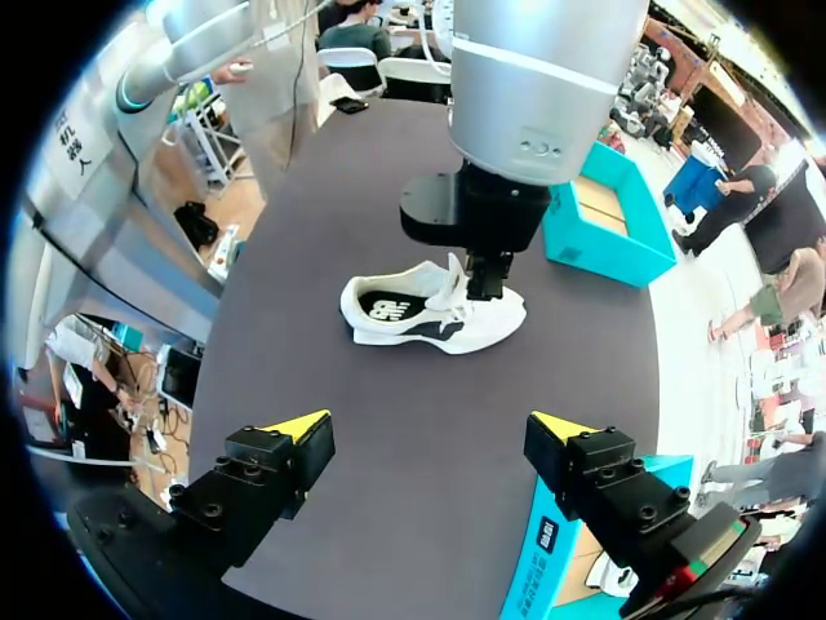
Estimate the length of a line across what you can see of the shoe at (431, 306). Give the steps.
Actual span: about 14.2 cm
Endpoints: (421, 263), (443, 352)
Span in the image = sqrt((443 - 421)^2 + (352 - 263)^2) = 92 px
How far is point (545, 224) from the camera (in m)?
0.546
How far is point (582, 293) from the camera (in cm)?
51.0
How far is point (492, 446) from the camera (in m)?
0.397
